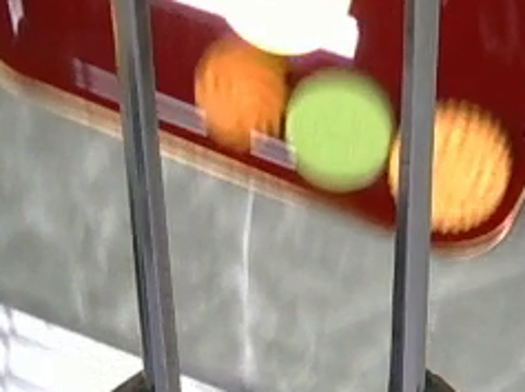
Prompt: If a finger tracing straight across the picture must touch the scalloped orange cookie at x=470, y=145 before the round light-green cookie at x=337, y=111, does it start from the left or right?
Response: right

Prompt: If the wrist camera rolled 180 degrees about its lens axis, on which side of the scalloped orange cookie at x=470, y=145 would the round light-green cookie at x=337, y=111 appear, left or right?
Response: right

